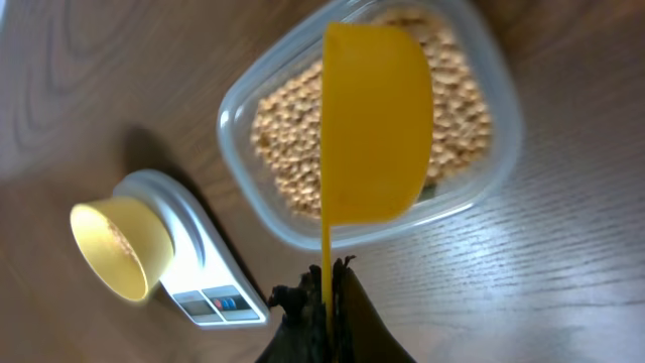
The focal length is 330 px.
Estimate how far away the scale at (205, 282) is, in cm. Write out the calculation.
Real size ≈ 22.3 cm
Opposite edges: (133, 172), (234, 326)
Apparent size = √((234 − 133)² + (326 − 172)²) = 184 px
Depth = focal length × real size ÷ apparent size = 330 × 22.3 ÷ 184 = 40.0 cm
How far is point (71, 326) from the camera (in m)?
0.82
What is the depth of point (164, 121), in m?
0.34
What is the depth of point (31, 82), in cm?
44.1
